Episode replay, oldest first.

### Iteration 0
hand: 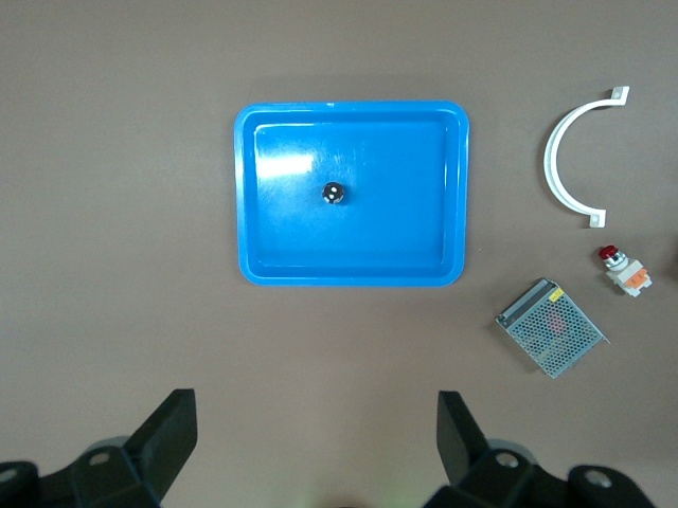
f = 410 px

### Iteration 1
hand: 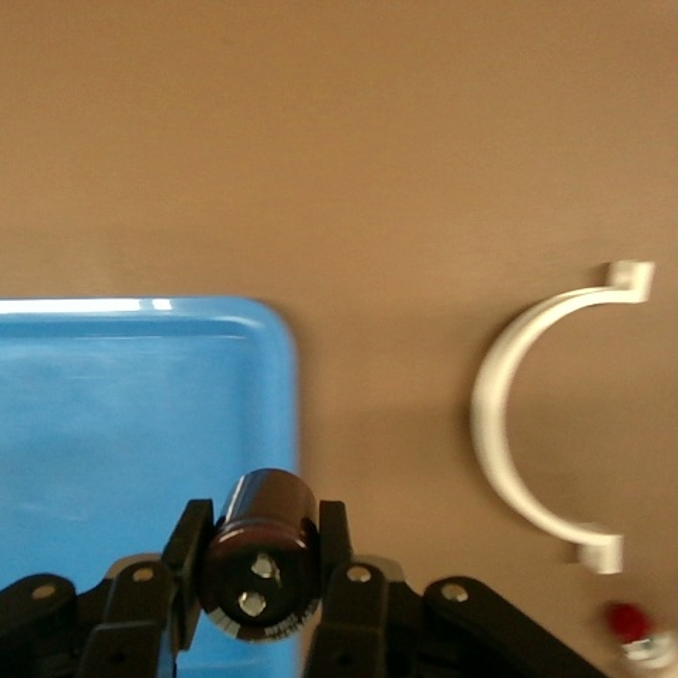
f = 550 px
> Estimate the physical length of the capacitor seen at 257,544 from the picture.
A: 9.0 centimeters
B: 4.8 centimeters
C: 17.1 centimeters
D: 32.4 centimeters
B
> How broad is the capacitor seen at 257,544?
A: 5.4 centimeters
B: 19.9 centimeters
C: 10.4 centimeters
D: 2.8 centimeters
D
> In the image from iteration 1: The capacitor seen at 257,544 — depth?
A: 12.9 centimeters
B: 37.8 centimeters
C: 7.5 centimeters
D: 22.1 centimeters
A
